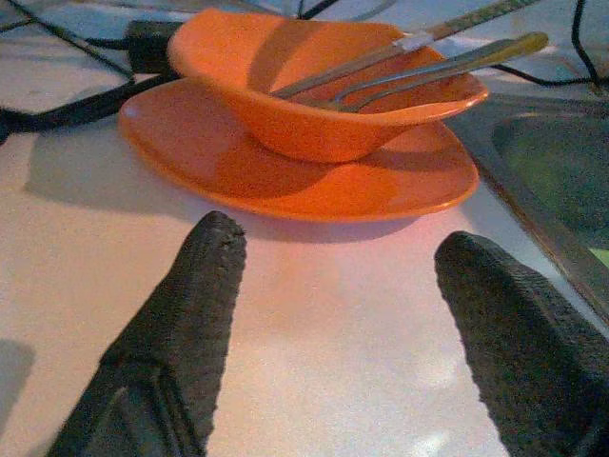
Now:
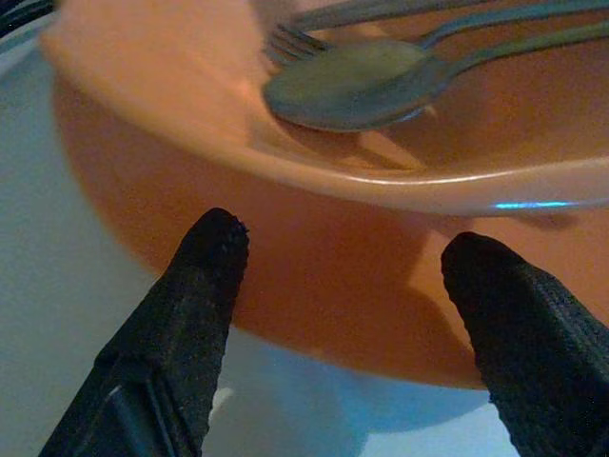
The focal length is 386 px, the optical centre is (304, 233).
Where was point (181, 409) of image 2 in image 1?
on the gripper
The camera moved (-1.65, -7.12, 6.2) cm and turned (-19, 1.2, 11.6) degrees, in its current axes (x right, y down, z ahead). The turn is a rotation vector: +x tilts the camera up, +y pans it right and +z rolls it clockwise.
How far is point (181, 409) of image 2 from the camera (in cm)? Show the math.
Same point in image 1: it moves with the camera, so can't triangulate
Depth ~ 6.3 cm
